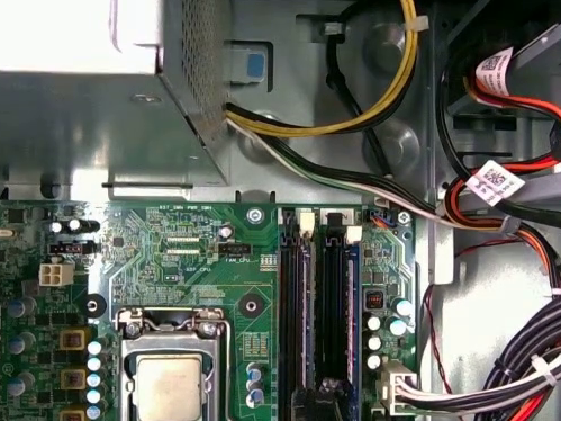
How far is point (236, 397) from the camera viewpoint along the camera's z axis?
0.209 metres

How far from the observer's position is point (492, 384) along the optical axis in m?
0.172

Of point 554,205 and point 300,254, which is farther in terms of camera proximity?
point 300,254

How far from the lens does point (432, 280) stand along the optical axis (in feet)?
0.732

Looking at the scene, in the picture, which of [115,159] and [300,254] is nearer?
[115,159]

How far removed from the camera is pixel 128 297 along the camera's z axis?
0.692ft

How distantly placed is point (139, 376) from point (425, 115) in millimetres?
191

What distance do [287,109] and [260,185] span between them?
0.136ft

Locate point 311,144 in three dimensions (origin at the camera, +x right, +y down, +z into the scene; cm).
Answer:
(1.6, -3.3, 23.0)

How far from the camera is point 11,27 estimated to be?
0.075m

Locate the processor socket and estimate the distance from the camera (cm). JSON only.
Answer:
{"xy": [168, 390], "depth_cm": 20.3}

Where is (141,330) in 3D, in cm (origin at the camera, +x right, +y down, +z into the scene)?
(-6.5, 5.6, 20.5)

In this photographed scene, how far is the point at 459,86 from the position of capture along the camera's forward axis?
0.206 metres

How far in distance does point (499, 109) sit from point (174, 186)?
0.541ft

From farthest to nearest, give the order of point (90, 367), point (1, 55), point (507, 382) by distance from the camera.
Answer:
point (90, 367)
point (507, 382)
point (1, 55)

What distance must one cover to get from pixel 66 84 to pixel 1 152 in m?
0.083

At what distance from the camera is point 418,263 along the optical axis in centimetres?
22.6

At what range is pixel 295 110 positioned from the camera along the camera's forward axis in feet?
0.762
